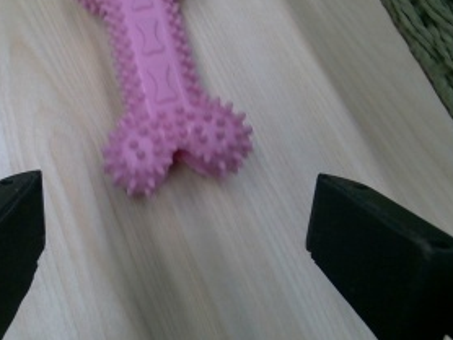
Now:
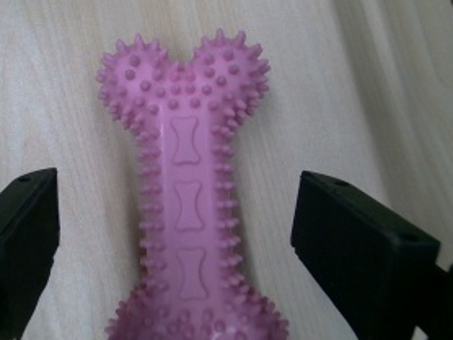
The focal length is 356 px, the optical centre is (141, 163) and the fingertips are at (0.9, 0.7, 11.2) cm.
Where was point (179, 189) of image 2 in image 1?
[140, 26]
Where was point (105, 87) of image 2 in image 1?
out of view
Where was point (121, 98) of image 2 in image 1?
out of view
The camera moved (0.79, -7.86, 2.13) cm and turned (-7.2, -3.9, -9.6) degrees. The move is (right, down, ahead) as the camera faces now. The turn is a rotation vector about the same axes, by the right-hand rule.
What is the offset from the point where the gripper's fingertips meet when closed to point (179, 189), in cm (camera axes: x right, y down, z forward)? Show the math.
Same point in image 1: (140, 26)
Lens distortion: small
With the camera's turn undone = (140, 26) rotated by (7.2, 3.9, 9.6) degrees = (193, -25)
Parallax in y = -25 - 189 = -214 px
Pixels from centre = -25 - 163 = -188 px
Depth = (focal length * move down - pixels from centre * move ahead) / parallax = (356 * (-7.86) - (-188) * 2.13) / (-214) = (-2798.16 - (-400.44)) / (-214) = -2397.72 / (-214) = 11.2 cm
Right of the camera = (x - centre x) * depth / focal length = (179 - 141) * 11.2 / 356 = 1.2 cm
Down from the camera = (y - centre y) * depth / focal length = (189 - 163) * 11.2 / 356 = 0.8 cm
From the fingertips = (right, down, depth) - fingertips = (1.2, 0.8, 11.2) - (0.9, 0.7, 11.2) = (0.3, 0.1, 0.0) cm
Between the fingers? yes
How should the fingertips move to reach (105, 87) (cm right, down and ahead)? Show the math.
Same point in image 1: out of view, so can't triangulate
Estimated depth: about 12.0 cm
Right of the camera = (x - centre x) * depth / focal length = (105 - 141) * 12.0 / 356 = -1.2 cm
Down from the camera = (y - centre y) * depth / focal length = (87 - 163) * 12.0 / 356 = -2.6 cm
From the fingertips = (right, down, depth) - fingertips = (-1.2, -2.6, 12.0) - (0.9, 0.7, 11.2) = (-2.1, -3.3, 0.8) cm
Between the fingers? no
